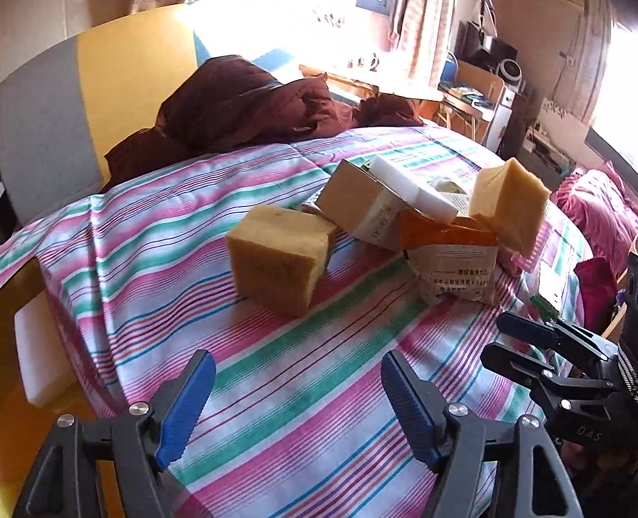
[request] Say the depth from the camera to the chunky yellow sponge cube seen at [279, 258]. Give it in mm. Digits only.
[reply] 188
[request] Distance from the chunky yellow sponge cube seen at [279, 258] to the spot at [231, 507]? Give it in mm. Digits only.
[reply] 171
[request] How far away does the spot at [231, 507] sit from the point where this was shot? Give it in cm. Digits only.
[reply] 11
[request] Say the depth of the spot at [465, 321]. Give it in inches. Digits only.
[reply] 9
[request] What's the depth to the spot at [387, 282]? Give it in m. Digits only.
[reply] 0.25
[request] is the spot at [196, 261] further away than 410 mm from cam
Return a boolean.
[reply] false
